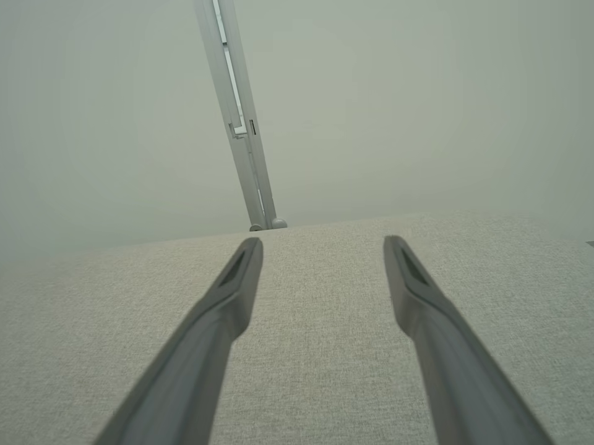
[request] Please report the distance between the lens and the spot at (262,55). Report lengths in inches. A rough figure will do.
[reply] about 26 inches
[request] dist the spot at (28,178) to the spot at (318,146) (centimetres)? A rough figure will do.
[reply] about 76 centimetres
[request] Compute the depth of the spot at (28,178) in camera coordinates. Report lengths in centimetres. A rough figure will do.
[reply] about 81 centimetres
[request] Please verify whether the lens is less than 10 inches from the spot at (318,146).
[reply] no
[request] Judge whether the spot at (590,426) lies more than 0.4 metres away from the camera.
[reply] no
